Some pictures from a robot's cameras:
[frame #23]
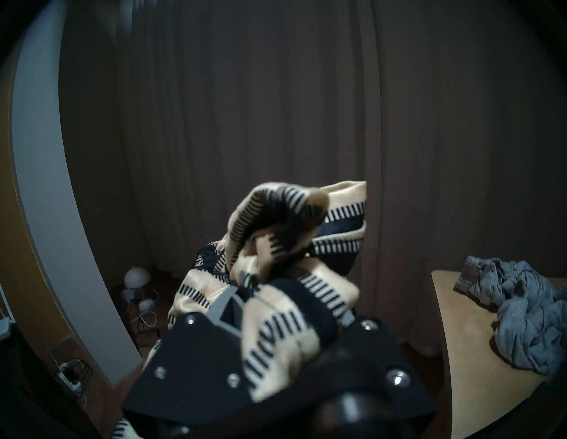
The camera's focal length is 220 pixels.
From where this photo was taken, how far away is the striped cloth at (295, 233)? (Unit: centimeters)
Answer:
7.8 cm.
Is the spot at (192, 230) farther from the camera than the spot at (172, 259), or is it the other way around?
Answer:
The spot at (172, 259).
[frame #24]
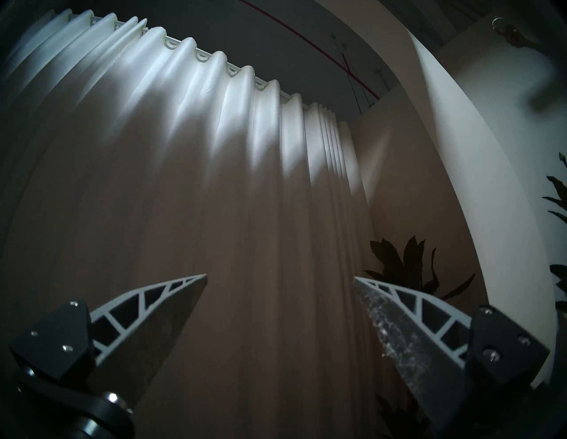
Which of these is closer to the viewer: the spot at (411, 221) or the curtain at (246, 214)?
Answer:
The curtain at (246, 214).
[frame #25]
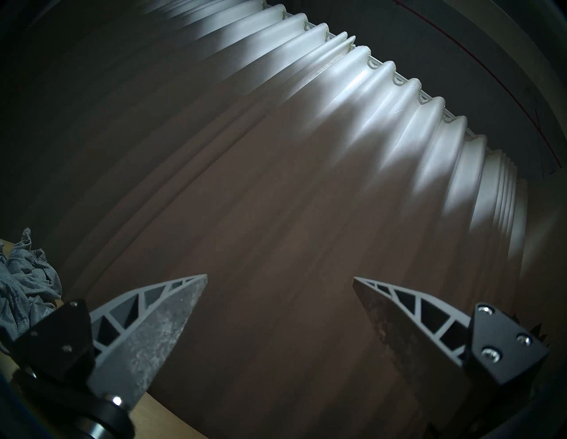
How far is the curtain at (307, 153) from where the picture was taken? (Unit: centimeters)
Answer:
112.2 cm.
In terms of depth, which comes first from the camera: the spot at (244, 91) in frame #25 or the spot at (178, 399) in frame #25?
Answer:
The spot at (178, 399) in frame #25.
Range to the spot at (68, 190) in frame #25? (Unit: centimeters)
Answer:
85.2 cm.
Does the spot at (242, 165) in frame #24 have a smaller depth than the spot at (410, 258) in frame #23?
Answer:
No.
